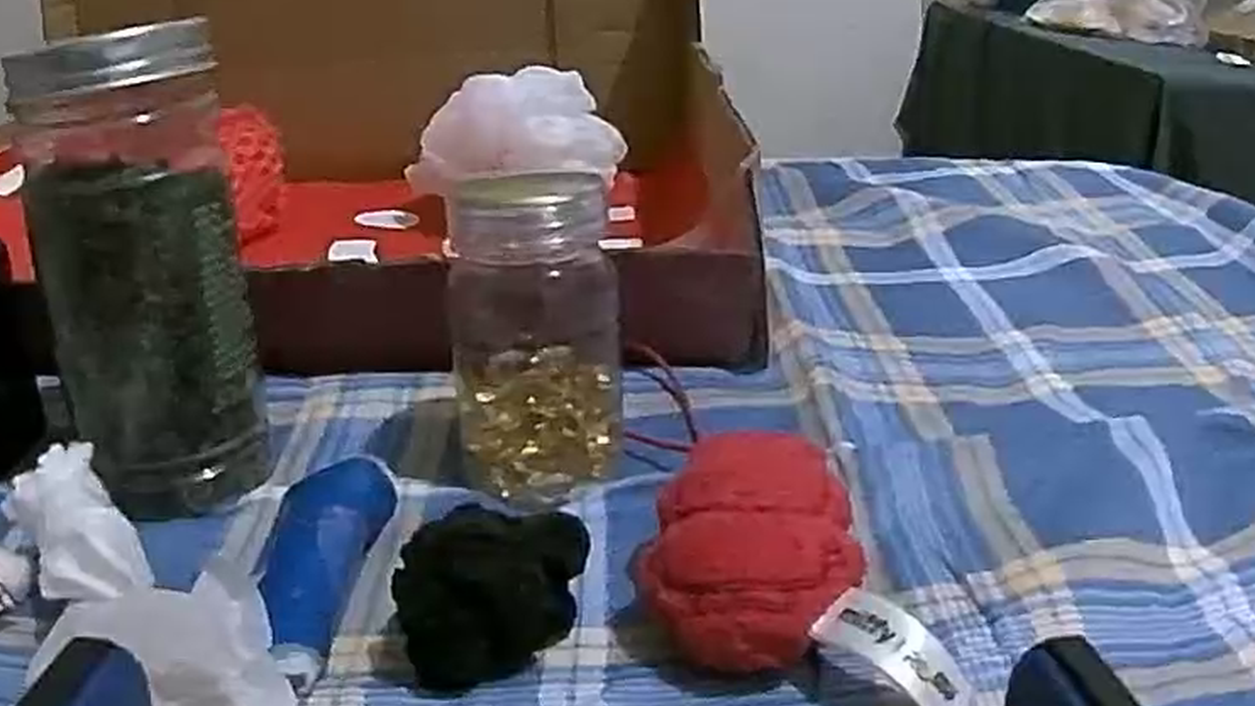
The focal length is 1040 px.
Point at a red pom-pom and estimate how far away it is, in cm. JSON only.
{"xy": [754, 552], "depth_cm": 19.4}
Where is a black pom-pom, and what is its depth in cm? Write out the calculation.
Pixel: (481, 591)
Edge pixels: (393, 593), (574, 610)
Span in the image = √((574 − 393)² + (610 − 593)²) = 182 px
Physical span ≈ 3.5 cm
Distance = focal length × physical span ÷ span in the image = 1040 × 3.5 ÷ 182 = 20.0 cm
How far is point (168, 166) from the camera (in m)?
0.234
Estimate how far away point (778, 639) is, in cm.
18.5
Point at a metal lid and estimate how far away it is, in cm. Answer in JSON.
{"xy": [161, 48], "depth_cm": 22.4}
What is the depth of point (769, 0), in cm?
137.1
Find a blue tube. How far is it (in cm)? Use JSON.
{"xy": [331, 522], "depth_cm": 23.1}
